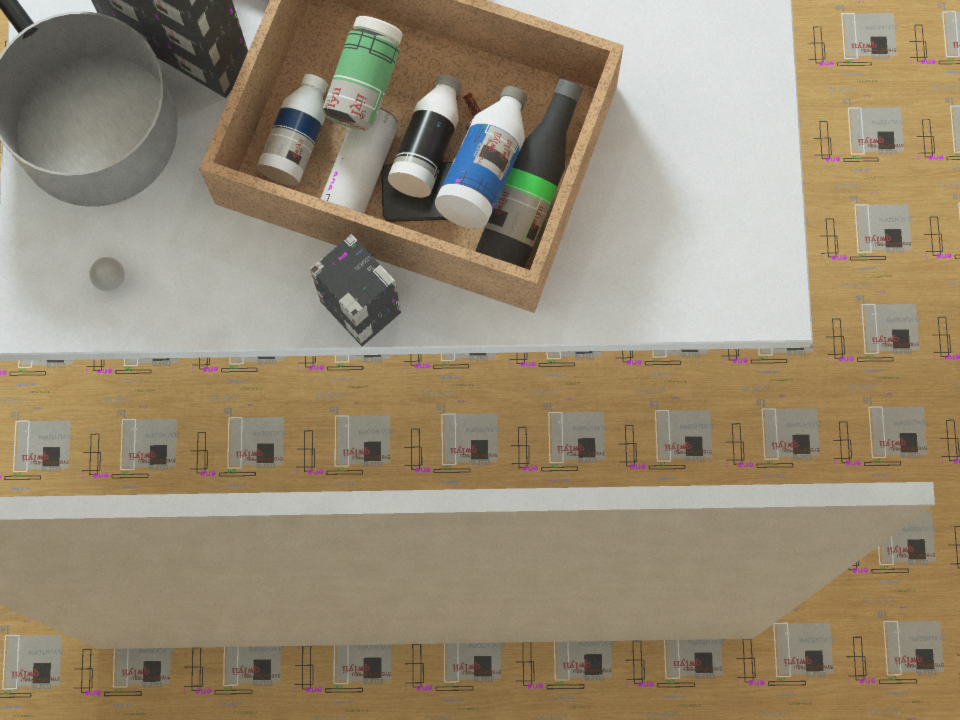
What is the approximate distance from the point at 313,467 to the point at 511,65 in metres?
0.832

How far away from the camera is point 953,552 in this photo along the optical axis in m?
2.746

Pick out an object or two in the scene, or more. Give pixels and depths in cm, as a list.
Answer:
- box (356, 290): 200.3 cm
- pot (84, 106): 219.4 cm

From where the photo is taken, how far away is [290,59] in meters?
2.208

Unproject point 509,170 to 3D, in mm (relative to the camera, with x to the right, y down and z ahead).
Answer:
(33, -213, 2061)

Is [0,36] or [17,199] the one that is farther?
[0,36]

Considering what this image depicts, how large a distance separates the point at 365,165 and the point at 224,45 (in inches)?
8.30

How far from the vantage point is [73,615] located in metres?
2.301

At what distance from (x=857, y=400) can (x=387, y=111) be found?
1018mm

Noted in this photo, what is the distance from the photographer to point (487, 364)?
9.266ft

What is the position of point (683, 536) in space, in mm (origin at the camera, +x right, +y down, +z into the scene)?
(194, 168, 1748)

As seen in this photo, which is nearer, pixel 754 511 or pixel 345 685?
pixel 754 511

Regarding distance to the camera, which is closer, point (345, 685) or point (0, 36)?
point (345, 685)

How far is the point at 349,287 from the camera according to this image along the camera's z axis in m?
2.004

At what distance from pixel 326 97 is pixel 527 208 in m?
0.264

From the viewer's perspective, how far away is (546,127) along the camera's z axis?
6.866 feet

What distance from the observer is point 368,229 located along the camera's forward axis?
2043 millimetres

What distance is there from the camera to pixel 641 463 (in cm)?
278.4
